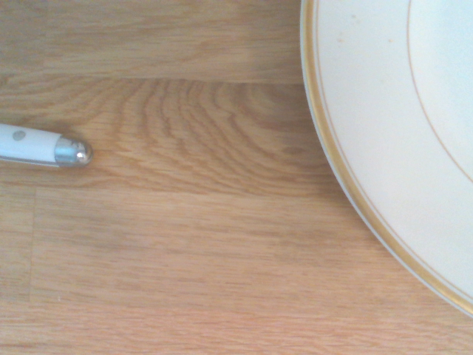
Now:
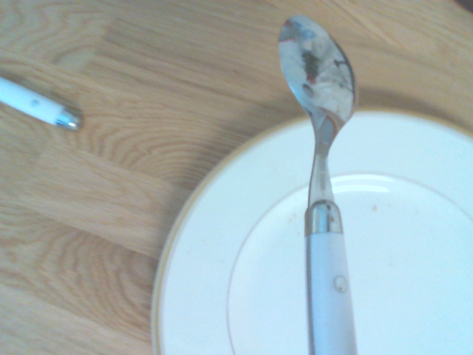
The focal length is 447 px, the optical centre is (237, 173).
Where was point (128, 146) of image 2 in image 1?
out of view
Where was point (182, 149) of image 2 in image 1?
out of view
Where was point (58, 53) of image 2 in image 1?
out of view
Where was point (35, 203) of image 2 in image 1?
[70, 63]
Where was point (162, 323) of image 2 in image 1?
[351, 140]
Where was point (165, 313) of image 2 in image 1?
[349, 125]
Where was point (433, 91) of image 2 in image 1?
out of view
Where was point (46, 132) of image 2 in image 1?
out of view
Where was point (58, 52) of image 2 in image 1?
out of view
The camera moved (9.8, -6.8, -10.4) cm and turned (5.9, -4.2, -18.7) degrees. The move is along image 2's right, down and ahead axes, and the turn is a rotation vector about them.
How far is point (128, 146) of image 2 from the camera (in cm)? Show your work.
Same point in image 1: out of view, so can't triangulate
Depth by eye ≈ 32.2 cm
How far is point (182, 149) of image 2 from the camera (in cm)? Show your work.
Same point in image 1: out of view, so can't triangulate
Depth by eye ≈ 32.0 cm
